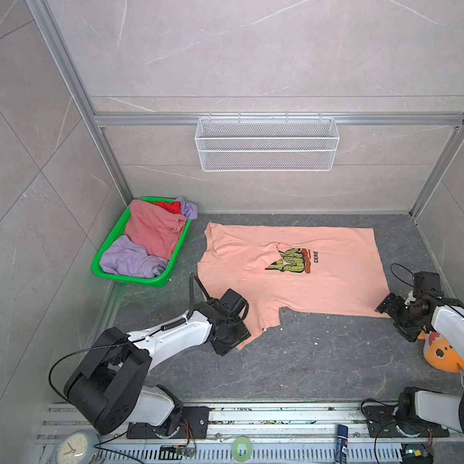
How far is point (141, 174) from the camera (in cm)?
111.5
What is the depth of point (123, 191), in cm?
113.4
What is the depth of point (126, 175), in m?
1.123
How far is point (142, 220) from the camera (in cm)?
108.1
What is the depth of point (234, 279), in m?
1.020
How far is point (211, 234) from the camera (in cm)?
114.2
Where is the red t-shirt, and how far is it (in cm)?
(175, 207), 107.7 cm
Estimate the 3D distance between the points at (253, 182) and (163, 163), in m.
0.341
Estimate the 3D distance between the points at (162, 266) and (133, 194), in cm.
38.8
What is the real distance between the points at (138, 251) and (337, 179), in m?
0.791
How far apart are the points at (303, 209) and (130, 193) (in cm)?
71.4
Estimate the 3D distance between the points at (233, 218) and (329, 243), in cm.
40.7
